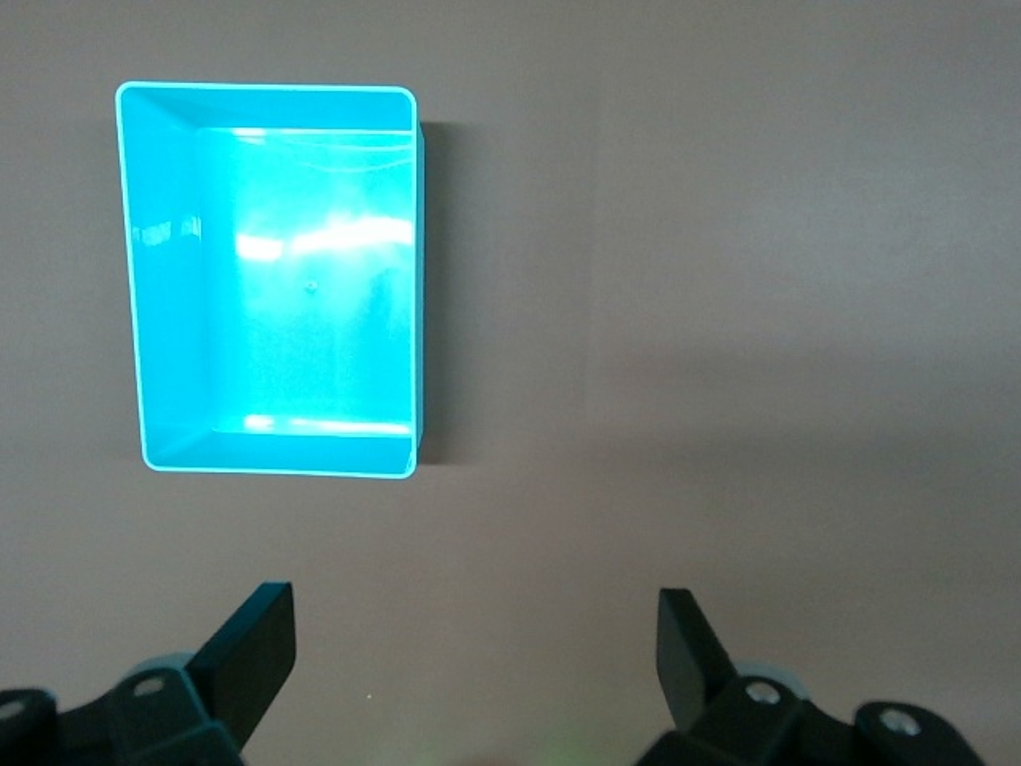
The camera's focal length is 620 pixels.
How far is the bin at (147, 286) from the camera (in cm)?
49.9
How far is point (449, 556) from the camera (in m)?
0.647
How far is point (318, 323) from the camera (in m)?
0.605
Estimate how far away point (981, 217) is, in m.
0.590
